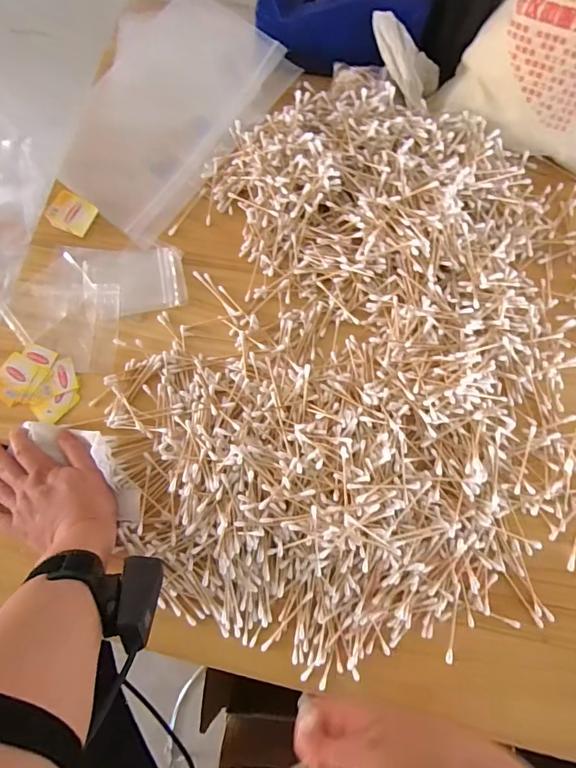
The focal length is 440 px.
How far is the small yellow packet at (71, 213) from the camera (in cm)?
53.4
